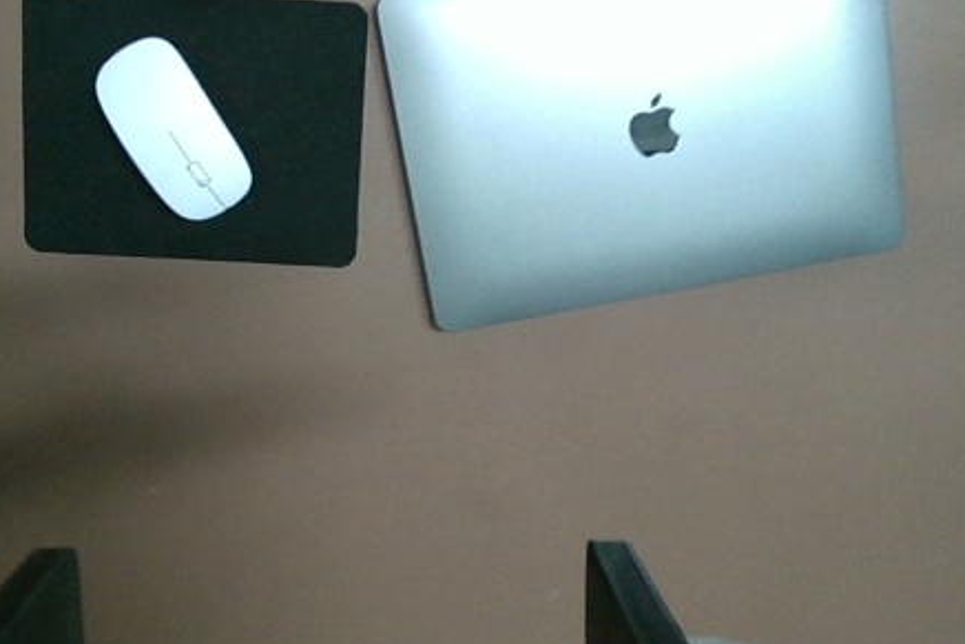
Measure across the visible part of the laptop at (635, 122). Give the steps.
True size: about 30.2 cm
Edges: (406, 165), (889, 76)
Size in pixels = sqrt((889 - 406)^2 + (165 - 76)^2) = 491 px
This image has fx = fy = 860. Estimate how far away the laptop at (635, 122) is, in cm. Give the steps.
Distance from the camera = focal length * true size / size in pixels = 860 * 30.2 / 491 = 52.9 cm
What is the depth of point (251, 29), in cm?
51.3
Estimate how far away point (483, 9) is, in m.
0.510
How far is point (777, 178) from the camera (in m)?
0.532
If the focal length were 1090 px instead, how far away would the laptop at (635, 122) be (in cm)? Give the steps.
Distance from the camera = focal length * true size / size in pixels = 1090 * 30.2 / 491 = 67.0 cm
